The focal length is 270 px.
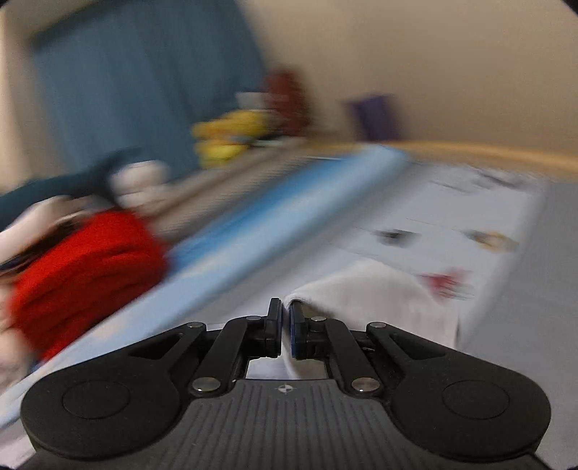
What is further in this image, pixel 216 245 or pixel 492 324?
pixel 216 245

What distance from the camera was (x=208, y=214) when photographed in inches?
45.65

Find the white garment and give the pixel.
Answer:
(379, 293)

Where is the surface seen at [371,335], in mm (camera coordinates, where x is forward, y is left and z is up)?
(85, -29, -32)

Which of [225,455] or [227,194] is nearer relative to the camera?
[225,455]

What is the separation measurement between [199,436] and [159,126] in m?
1.999

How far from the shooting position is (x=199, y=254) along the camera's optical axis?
806 millimetres

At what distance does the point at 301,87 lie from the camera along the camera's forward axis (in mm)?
1233

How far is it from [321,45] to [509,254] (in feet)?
4.788

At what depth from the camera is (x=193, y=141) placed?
1751 mm

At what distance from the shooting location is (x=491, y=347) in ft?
0.730

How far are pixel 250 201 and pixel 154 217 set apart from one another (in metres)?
0.463

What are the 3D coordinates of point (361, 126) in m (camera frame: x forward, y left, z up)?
(1.209, -0.369, 0.571)

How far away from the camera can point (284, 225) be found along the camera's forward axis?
2.248ft

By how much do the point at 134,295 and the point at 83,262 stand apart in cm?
17.8

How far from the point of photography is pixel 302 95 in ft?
4.135

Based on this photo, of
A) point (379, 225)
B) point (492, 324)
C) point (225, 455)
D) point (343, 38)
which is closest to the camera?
point (225, 455)

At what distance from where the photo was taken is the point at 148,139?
1.616 metres
